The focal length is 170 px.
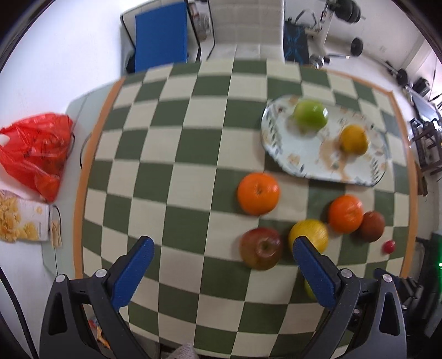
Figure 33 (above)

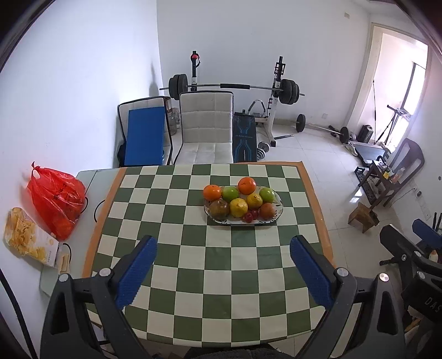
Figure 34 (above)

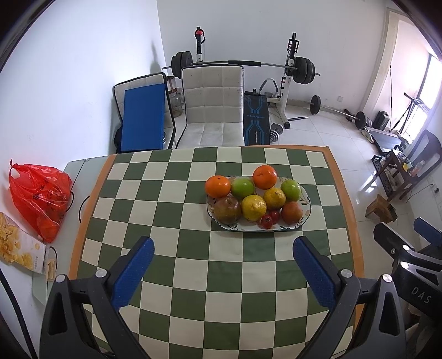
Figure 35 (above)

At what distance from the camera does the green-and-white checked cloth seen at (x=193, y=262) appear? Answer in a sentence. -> The distance between the lens and the green-and-white checked cloth seen at (x=193, y=262) is 0.368m.
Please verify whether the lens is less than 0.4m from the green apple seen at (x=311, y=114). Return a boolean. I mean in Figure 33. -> True
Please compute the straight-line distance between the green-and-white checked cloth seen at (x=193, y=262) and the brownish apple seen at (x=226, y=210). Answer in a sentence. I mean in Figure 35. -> Going straight from the green-and-white checked cloth seen at (x=193, y=262) to the brownish apple seen at (x=226, y=210) covers 0.148m.
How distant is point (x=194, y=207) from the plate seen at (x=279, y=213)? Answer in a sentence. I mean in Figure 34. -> A straight line from the plate seen at (x=279, y=213) to point (x=194, y=207) would be 0.300m long.
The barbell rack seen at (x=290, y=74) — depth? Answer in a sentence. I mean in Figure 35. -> The distance between the lens and the barbell rack seen at (x=290, y=74) is 1.458m.
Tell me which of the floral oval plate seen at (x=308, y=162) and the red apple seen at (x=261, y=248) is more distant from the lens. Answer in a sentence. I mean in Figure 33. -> Of the two, the floral oval plate seen at (x=308, y=162) and the red apple seen at (x=261, y=248), the farther is the floral oval plate.
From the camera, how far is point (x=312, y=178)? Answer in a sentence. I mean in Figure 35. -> Point (x=312, y=178) appears at a camera distance of 0.493m.
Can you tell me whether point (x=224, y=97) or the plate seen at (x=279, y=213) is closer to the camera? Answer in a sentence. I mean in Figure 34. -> Checking point (x=224, y=97) against the plate seen at (x=279, y=213), the one with less depth is the plate seen at (x=279, y=213).
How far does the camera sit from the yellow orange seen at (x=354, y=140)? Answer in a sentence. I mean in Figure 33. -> Seen from the camera, the yellow orange seen at (x=354, y=140) lies at a depth of 0.209m.
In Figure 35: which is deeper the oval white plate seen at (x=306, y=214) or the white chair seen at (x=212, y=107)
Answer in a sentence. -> As for the oval white plate seen at (x=306, y=214) and the white chair seen at (x=212, y=107), the farther away is the white chair.
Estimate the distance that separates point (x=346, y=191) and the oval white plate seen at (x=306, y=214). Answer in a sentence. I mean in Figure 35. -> The real-world distance between point (x=346, y=191) and the oval white plate seen at (x=306, y=214) is approximately 0.213m.
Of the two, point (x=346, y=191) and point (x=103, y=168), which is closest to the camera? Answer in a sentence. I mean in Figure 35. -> Measured from the camera, the closer of point (x=346, y=191) and point (x=103, y=168) is point (x=346, y=191).
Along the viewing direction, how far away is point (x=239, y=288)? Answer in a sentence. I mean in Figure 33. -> The camera is separated from point (x=239, y=288) by 0.247m.
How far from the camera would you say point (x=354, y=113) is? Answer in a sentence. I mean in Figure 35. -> The depth of point (x=354, y=113) is 2.012m.
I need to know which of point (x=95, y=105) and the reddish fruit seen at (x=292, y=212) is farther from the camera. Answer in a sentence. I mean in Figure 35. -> In terms of distance to the camera, between point (x=95, y=105) and the reddish fruit seen at (x=292, y=212) the larger belongs to point (x=95, y=105).
